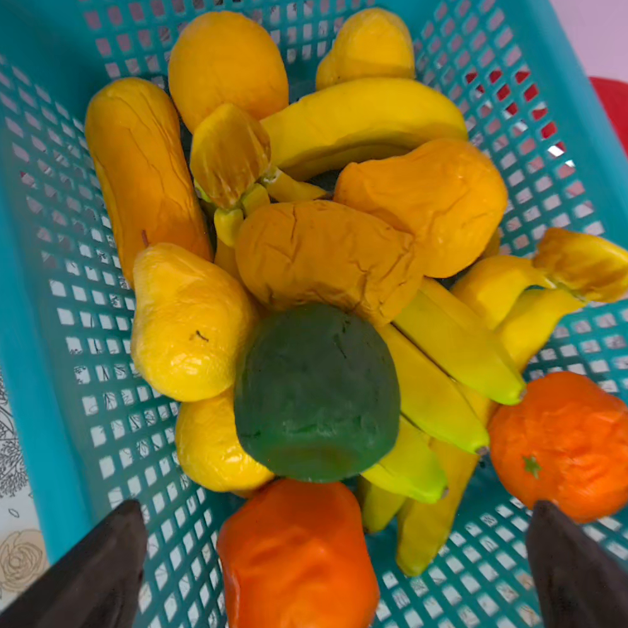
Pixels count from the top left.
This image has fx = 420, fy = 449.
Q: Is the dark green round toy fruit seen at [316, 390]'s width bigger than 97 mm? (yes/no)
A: no
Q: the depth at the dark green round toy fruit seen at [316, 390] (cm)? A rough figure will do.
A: approximately 15 cm
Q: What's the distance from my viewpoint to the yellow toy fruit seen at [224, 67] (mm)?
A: approximately 212 mm
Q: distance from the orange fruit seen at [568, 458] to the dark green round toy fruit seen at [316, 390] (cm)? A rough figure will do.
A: approximately 13 cm
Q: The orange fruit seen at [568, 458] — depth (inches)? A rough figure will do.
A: approximately 8 in
